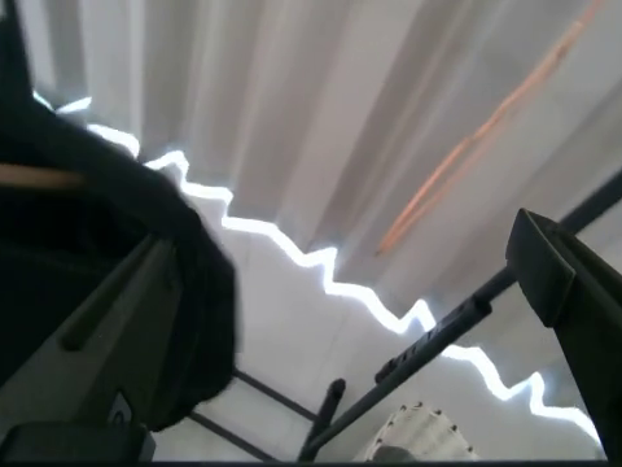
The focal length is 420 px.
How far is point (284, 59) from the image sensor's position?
3.172ft

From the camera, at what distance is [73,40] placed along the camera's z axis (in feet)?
4.18

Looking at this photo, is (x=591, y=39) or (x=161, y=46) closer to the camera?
(x=591, y=39)

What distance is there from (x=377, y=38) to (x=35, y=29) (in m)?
1.08

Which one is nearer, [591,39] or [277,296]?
[591,39]

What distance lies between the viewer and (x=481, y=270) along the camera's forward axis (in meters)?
1.08

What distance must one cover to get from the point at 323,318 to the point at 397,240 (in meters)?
0.33

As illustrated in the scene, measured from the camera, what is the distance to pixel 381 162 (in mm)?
1029

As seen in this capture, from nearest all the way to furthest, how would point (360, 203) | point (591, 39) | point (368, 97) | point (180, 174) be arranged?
point (591, 39) < point (368, 97) < point (360, 203) < point (180, 174)

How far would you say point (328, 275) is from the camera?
135.6 cm

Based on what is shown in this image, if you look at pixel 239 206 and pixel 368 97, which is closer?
pixel 368 97

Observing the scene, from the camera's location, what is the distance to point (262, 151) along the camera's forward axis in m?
1.17

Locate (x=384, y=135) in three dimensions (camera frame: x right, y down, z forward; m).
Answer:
(0.173, -0.231, 0.979)

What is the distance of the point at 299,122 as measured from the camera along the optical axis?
41.81 inches

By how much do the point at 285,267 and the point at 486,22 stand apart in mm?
868

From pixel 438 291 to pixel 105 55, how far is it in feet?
3.89

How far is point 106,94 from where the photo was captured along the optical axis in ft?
4.37

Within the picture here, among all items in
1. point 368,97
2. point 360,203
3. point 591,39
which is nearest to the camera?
point 591,39

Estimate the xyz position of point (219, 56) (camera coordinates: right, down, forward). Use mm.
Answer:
(-228, -446, 1052)

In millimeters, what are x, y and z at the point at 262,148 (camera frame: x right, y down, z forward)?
(-134, -237, 1167)

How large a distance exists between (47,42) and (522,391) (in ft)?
6.03

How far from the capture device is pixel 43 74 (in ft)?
4.53

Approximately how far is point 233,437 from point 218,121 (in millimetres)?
843
